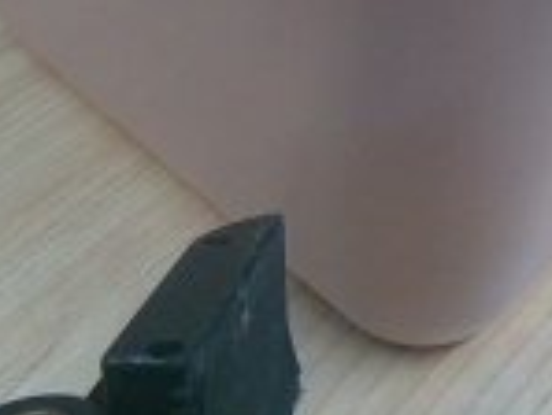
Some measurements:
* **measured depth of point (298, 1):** 89mm
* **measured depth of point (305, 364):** 152mm
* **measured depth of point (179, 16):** 111mm
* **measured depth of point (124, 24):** 138mm
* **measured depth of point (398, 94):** 99mm
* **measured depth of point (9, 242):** 174mm
